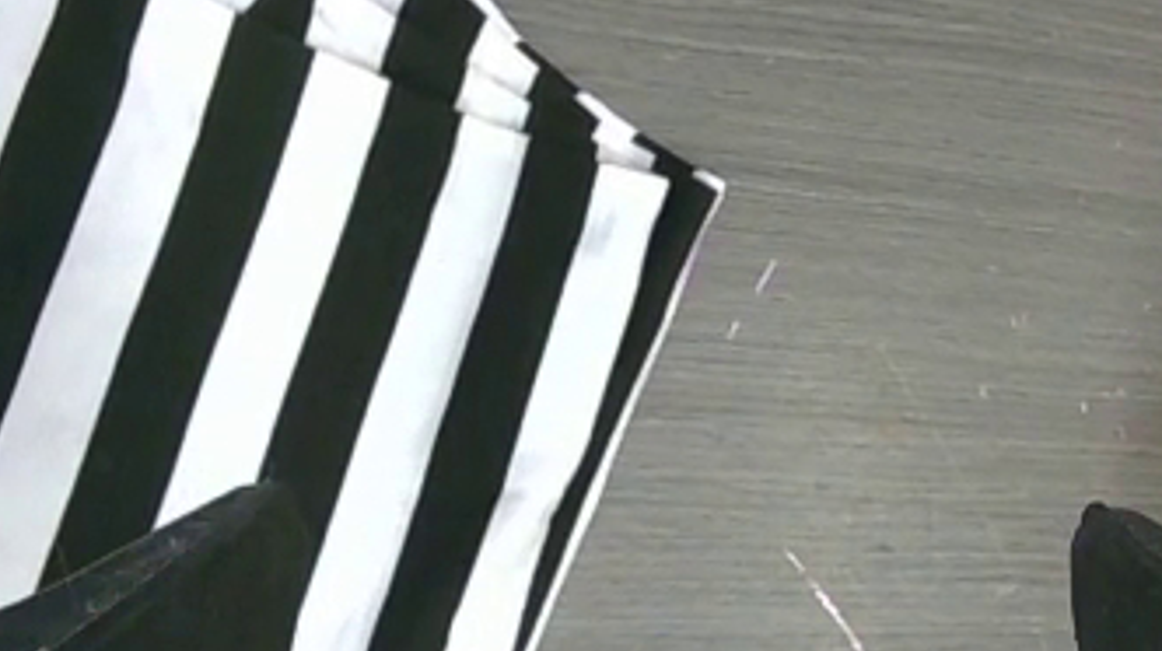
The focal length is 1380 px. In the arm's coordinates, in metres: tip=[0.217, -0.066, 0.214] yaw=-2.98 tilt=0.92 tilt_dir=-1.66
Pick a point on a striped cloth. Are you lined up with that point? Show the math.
Striped cloth: at (40, 208)
Where the gripper would land if it went straight down: (442, 433)
Offset right in the image ≈ -0.090 m
Offset up in the image ≈ 0.051 m
Image right, in the arm's axes = (cos(yaw), sin(yaw)) = (cos(-2.98), sin(-2.98)) = (-0.987, -0.161)
Image up, in the arm's axes = (-sin(yaw), cos(yaw)) = (0.161, -0.987)
Move = offset right × image right + offset up × image up = -0.090 × (-0.987, -0.161) + 0.051 × (0.161, -0.987) = (0.097, -0.036) m
Target = tip + move = (0.217, -0.066) + (0.097, -0.036) = (0.314, -0.102) m
Distance to move = √(0.097² + (-0.036)²) = 0.103 m
Lined up (within 0.02 m)? 0.103 ≥ 0.02, so no
